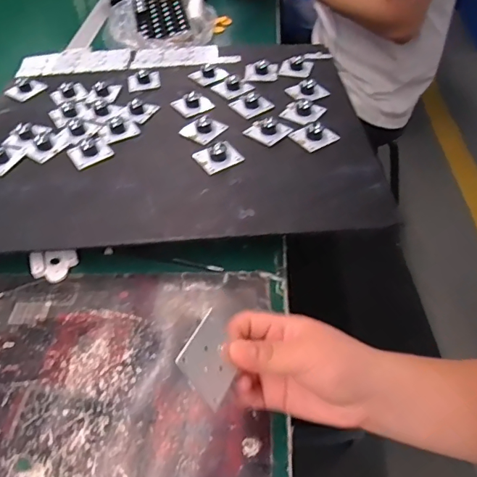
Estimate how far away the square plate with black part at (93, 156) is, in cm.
52.6
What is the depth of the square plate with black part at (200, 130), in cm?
54.8
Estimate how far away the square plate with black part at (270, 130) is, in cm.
53.8
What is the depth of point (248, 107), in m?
0.57
